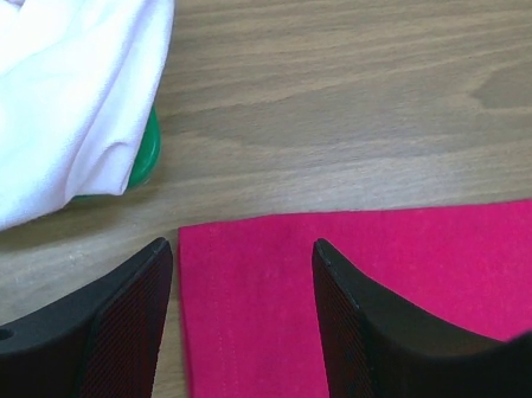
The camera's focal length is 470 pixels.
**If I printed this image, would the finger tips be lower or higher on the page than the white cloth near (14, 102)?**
The finger tips are lower in the image.

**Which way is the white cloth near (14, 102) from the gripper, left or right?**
Should be left.

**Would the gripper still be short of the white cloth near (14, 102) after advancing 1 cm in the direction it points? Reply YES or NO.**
YES

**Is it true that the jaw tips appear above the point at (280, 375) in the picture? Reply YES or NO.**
YES.

